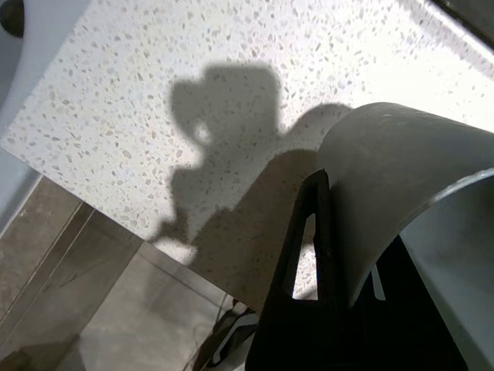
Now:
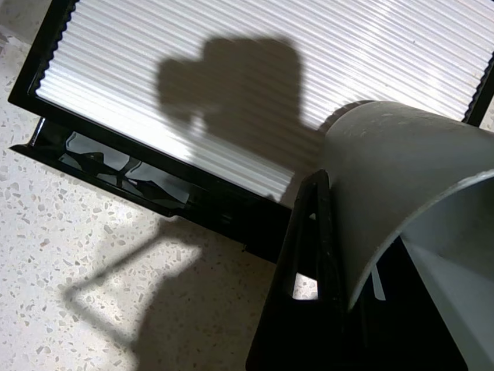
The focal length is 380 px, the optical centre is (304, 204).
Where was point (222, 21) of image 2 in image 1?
out of view
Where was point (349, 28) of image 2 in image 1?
out of view
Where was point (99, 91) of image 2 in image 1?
out of view
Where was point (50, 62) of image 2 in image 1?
out of view
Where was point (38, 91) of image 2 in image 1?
out of view
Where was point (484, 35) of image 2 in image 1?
out of view
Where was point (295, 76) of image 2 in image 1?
out of view
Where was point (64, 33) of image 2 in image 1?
out of view
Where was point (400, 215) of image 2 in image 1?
on the gripper
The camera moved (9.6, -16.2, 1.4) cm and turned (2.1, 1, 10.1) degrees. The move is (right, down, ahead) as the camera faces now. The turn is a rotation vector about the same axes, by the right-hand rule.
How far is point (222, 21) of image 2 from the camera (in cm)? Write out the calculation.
Match in image 1: out of view, so can't triangulate
Estimated depth ≈ 18.2 cm
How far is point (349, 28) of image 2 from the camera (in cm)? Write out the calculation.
Match in image 1: out of view, so can't triangulate
Estimated depth ≈ 18.8 cm
